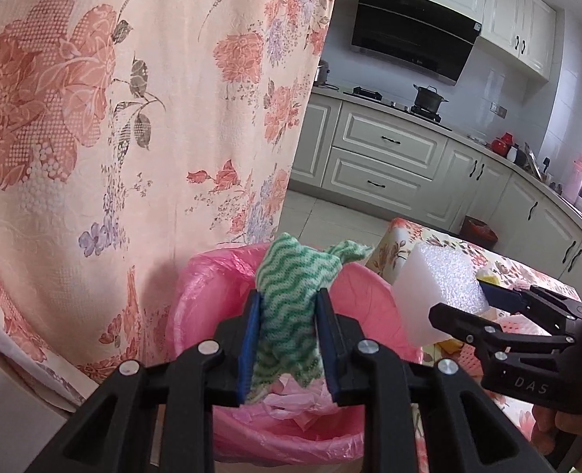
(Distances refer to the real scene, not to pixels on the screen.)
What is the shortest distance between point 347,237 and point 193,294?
56.69 inches

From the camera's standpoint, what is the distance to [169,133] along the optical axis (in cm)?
21.0

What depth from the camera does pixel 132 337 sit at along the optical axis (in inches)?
6.83

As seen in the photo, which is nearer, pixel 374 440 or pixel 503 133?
pixel 374 440

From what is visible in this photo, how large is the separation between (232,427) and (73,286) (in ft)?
0.437

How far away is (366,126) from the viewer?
1.564 metres

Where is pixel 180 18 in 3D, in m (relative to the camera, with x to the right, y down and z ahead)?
(-0.090, -0.179, 0.150)

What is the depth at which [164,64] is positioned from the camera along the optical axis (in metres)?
0.164

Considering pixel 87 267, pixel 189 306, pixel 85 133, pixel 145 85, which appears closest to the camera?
pixel 85 133

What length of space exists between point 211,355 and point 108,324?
120 millimetres

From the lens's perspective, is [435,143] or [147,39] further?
[435,143]

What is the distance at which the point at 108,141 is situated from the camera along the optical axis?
12.7 cm

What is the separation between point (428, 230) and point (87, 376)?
26.39 inches

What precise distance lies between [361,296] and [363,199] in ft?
5.255

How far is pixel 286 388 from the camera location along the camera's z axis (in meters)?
0.278

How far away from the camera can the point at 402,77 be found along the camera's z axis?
1712mm

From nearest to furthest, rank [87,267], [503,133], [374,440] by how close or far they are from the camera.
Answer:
[374,440]
[87,267]
[503,133]

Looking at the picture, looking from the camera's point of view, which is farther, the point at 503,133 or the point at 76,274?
the point at 503,133

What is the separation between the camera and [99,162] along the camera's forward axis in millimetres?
114

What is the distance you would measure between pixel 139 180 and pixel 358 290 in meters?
0.270

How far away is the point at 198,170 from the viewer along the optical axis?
28.0cm

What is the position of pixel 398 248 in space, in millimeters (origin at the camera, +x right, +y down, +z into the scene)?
(214, 23, 497)

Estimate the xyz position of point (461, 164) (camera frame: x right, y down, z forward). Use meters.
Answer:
(1.149, -0.483, 1.483)
